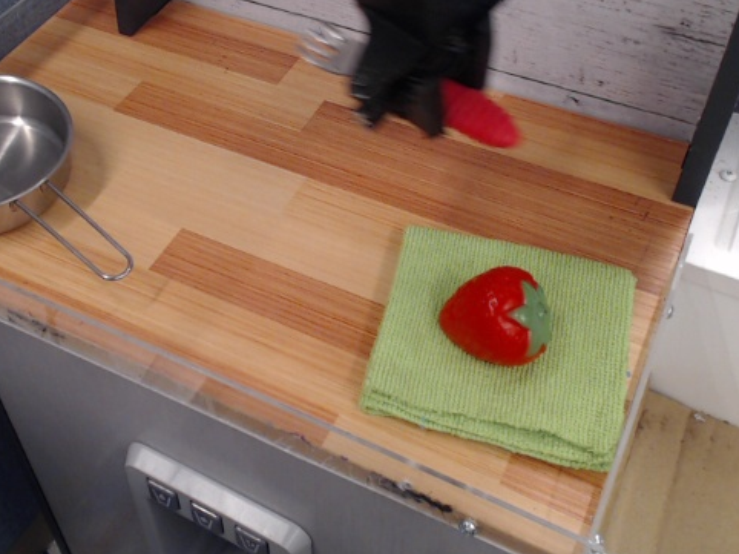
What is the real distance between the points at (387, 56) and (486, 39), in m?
0.058
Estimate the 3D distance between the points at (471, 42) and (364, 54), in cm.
6.0
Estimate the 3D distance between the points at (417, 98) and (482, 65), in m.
0.048
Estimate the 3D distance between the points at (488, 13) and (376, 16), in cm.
5.2
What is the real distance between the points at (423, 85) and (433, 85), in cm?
0.8
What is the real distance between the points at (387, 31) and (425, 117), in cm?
4.6
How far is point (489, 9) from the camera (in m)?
0.418
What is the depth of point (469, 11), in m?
0.419
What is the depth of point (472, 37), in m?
0.422
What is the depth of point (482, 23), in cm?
41.8
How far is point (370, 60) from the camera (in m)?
0.397
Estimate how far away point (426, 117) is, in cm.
42.6
